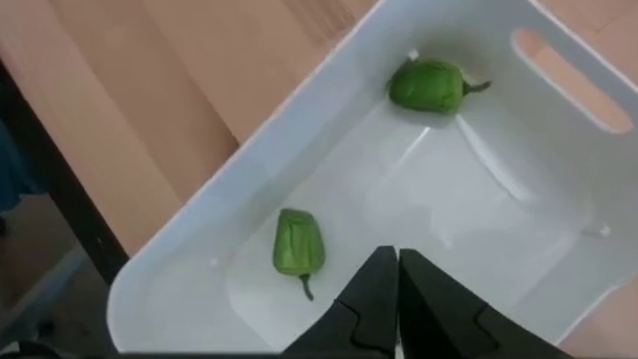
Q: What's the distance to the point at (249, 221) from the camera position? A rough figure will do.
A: about 232 millimeters
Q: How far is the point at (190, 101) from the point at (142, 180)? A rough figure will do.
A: about 54 millimeters
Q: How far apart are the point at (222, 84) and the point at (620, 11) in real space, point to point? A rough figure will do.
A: about 220 millimeters
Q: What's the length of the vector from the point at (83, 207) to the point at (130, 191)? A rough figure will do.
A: about 32 millimeters
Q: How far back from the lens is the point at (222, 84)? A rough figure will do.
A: about 253 millimeters
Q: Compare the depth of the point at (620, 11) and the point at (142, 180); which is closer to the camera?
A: the point at (620, 11)
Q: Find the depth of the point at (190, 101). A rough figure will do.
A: about 257 millimeters
